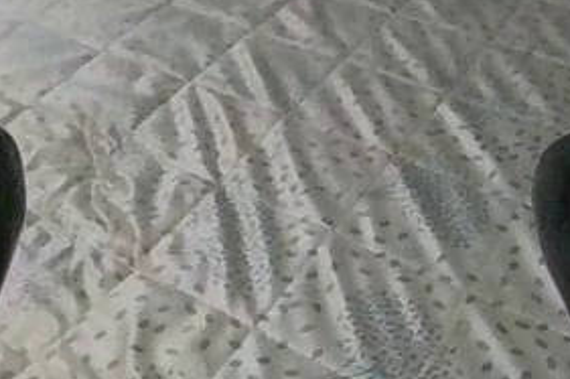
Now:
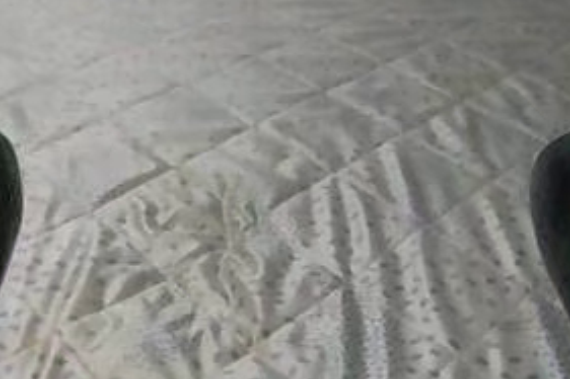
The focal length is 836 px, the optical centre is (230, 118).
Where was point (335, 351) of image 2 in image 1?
[215, 252]
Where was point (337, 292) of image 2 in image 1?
[210, 196]
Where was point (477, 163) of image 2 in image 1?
[328, 45]
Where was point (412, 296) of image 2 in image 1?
[282, 184]
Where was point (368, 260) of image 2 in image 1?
[235, 159]
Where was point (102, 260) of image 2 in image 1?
out of view
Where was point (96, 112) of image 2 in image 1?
out of view
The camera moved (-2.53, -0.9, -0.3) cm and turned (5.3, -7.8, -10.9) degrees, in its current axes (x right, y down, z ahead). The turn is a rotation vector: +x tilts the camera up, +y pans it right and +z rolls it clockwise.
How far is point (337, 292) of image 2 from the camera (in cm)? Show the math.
Same point in image 1: (210, 196)
Lens distortion: small
Corrected for the turn = (210, 196) rotated by (-5.3, 7.8, 10.9) degrees = (302, 281)
Disparity in x = 302 - 337 = -35 px
Pixels from centre = 302 - 230 = 72 px
Depth = (focal length × move right - pixels from centre × move ahead) / disparity = (836 × (-2.53) - 72 × (-0.3)) / (-35) = (-2115.08 - (-21.6)) / (-35) = -2093.48 / (-35) = 59.8 cm
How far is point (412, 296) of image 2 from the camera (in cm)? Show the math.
Same point in image 1: (282, 184)
Lens distortion: small
Corrected for the turn = (282, 184) rotated by (-5.3, 7.8, 10.9) degrees = (377, 284)
Disparity in x = 377 - 412 = -35 px
Pixels from centre = 377 - 230 = 147 px
Depth = (focal length × move right - pixels from centre × move ahead) / disparity = (836 × (-2.53) - 147 × (-0.3)) / (-35) = (-2115.08 - (-44.1)) / (-35) = -2070.98 / (-35) = 59.2 cm
